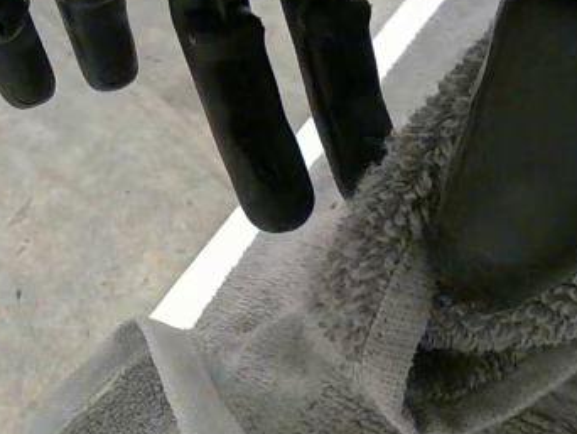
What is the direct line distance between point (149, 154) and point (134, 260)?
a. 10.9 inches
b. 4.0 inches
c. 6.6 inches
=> b
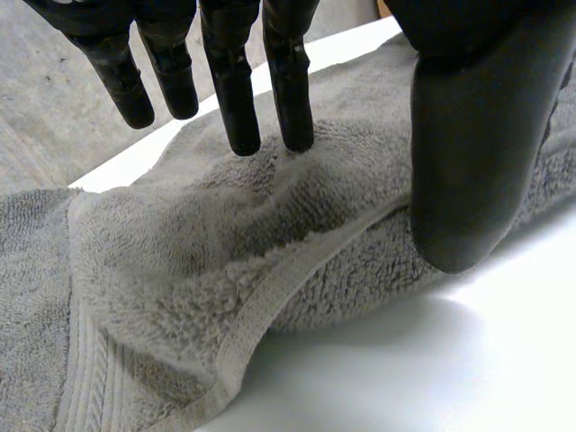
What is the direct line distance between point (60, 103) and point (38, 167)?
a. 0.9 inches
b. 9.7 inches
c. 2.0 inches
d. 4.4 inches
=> d
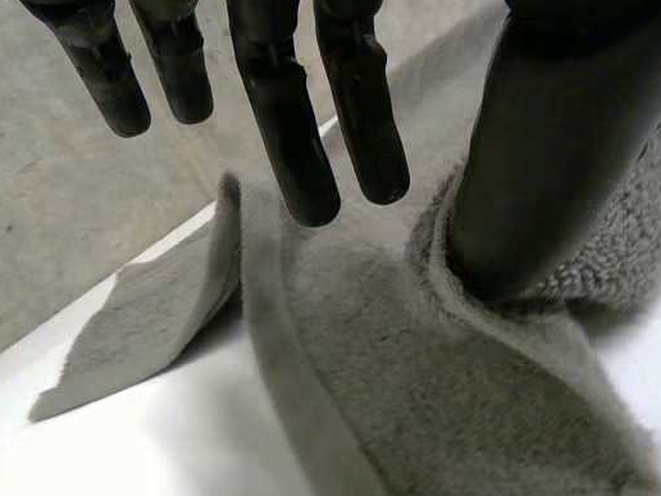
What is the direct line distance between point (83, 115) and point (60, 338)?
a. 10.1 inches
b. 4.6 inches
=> a
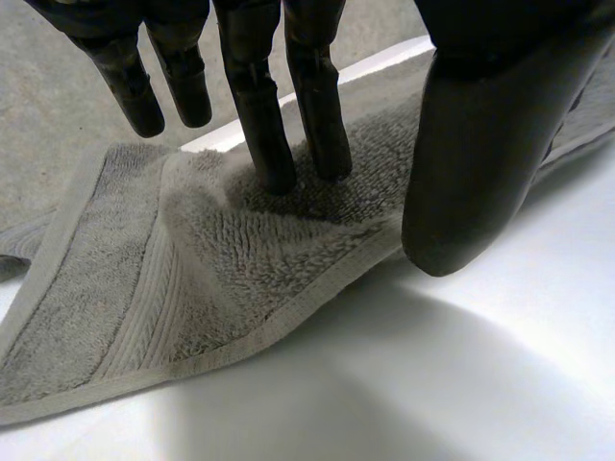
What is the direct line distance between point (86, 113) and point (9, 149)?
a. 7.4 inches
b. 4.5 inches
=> b
